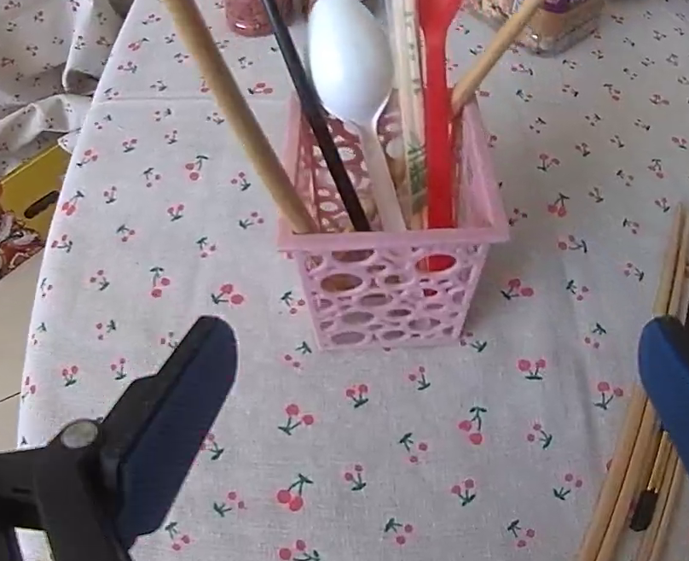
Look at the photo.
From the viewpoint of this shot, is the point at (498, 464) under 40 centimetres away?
Yes.
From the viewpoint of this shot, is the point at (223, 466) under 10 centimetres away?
No.
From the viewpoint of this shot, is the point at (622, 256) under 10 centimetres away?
No.
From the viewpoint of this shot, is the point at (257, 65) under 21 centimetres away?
No.
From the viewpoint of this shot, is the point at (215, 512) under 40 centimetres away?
Yes.
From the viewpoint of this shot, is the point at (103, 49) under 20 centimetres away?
No.
